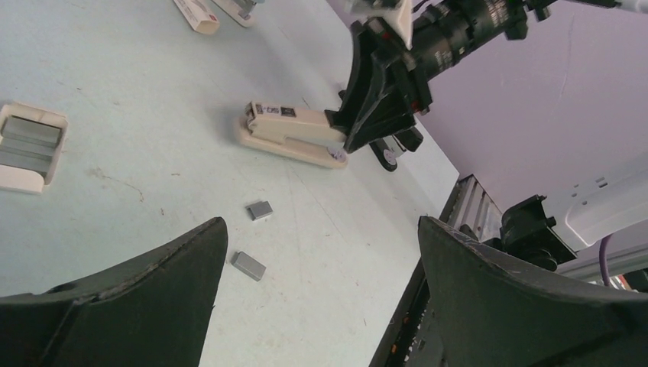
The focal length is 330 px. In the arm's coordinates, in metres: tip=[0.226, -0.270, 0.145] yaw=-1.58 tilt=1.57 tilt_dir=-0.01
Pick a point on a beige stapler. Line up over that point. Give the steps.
Beige stapler: pixel (289, 131)
Where the gripper would land: (200, 308)
Error right in the picture ≈ 0.031 m
Error up in the picture ≈ 0.169 m
Picture right, in the arm's axes = (cos(yaw), sin(yaw)) = (cos(-1.58), sin(-1.58)) = (-0.009, -1.000)
Picture up, in the arm's axes = (-sin(yaw), cos(yaw)) = (1.000, -0.009)
Move = error right · picture right + error up · picture up = 0.031 · (-0.009, -1.000) + 0.169 · (1.000, -0.009) = (0.169, -0.033) m
New position = tip + move = (0.226, -0.270) + (0.169, -0.033) = (0.395, -0.303) m
Length of the move = √(0.169² + (-0.033)²) = 0.172 m
Lined up before moving (within 0.02 m)? 0.172 ≥ 0.02, so no
